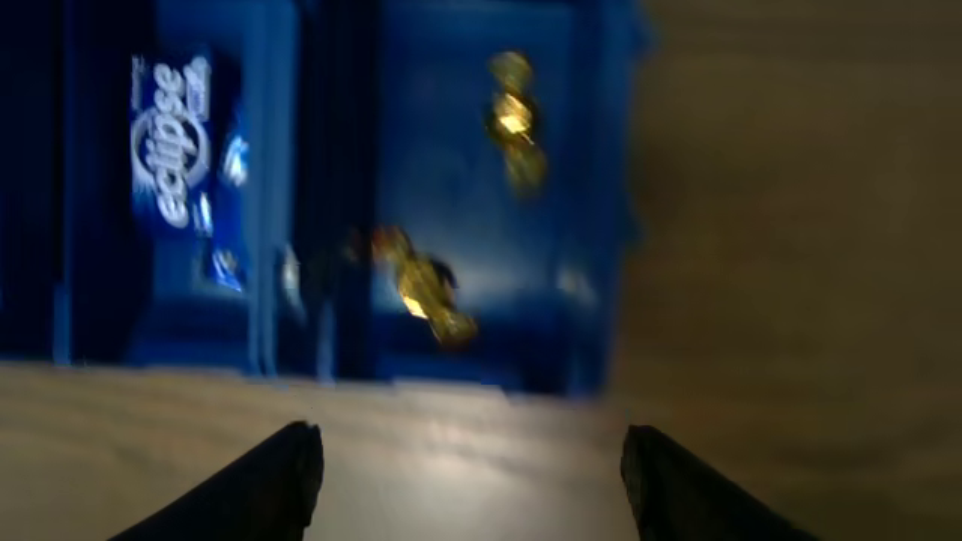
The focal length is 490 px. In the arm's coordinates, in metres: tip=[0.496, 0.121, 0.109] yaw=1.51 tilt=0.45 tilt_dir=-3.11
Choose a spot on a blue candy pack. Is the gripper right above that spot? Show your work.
Blue candy pack: pixel (172, 122)
Spot straight below the gripper: (493, 333)
Offset right in the image: about -0.126 m
Offset up in the image: about 0.083 m
Image right, in the arm's axes = (cos(yaw), sin(yaw)) = (cos(1.51), sin(1.51)) = (0.061, 0.998)
Image up, in the arm's axes = (-sin(yaw), cos(yaw)) = (-0.998, 0.061)
Move = offset right * image right + offset up * image up = -0.126 * (0.061, 0.998) + 0.083 * (-0.998, 0.061) = (-0.091, -0.121) m
New position = tip + move = (0.496, 0.121) + (-0.091, -0.121) = (0.405, 0.000) m
Distance to move = sqrt((-0.091)^2 + (-0.121)^2) = 0.151 m
Lined up (within 0.02 m)? 0.151 >= 0.02, so no
